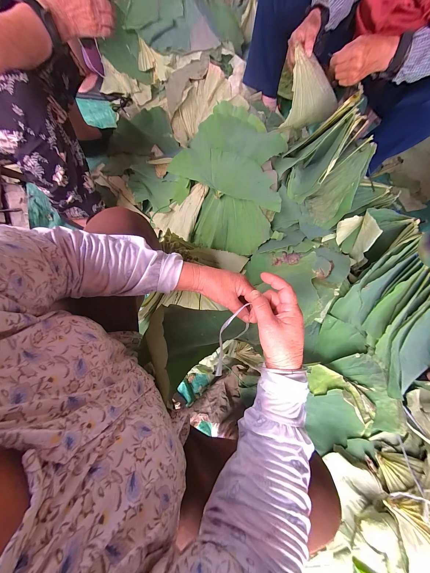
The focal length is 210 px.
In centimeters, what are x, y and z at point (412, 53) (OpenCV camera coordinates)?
(47.6, -56.2, 49.5)

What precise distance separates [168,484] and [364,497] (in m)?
0.648

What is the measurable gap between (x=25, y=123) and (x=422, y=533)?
49.47 inches

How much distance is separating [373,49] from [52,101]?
0.767m

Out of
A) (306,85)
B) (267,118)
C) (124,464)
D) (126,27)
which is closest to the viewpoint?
(124,464)

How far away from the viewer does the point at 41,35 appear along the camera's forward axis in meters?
0.420

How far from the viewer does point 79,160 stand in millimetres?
571

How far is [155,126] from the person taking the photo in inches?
37.99

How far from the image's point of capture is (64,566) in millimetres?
118

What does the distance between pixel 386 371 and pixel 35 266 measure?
82.4cm

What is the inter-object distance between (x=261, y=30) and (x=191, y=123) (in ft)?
1.342

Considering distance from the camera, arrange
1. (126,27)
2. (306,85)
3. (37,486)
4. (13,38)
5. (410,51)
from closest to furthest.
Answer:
(37,486) → (13,38) → (410,51) → (306,85) → (126,27)

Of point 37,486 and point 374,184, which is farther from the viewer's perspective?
point 374,184

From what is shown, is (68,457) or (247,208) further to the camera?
(247,208)

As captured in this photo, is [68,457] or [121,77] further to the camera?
[121,77]

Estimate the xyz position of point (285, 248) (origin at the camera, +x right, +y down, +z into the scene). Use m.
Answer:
(0.233, -0.124, 0.677)

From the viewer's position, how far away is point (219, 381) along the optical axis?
2.142 ft

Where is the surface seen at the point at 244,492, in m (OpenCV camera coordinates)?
(0.031, 0.219, 0.218)

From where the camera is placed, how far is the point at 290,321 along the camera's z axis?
25.5 cm

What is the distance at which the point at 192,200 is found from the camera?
744 millimetres

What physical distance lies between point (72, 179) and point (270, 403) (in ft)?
2.429

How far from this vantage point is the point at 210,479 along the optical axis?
10.84 inches

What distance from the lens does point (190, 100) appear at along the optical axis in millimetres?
978
